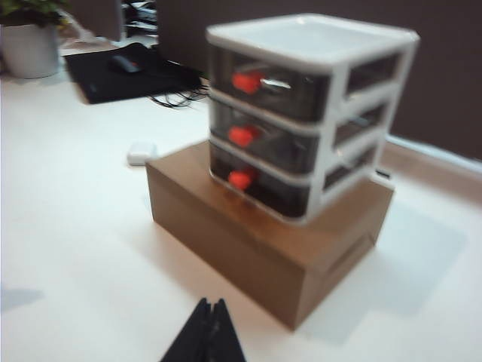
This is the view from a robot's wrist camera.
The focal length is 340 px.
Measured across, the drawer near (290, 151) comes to 34 millimeters.
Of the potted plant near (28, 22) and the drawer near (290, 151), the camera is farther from the potted plant.
